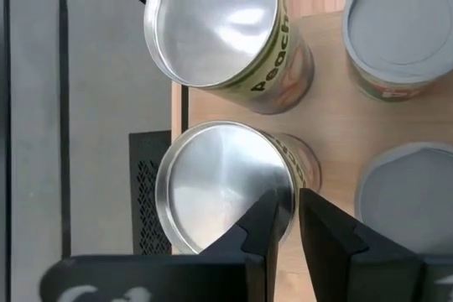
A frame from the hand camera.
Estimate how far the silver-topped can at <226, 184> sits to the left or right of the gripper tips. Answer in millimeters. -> 25 mm to the left, more or less.
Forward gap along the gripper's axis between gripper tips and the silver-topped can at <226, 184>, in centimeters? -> Approximately 1.0 cm.
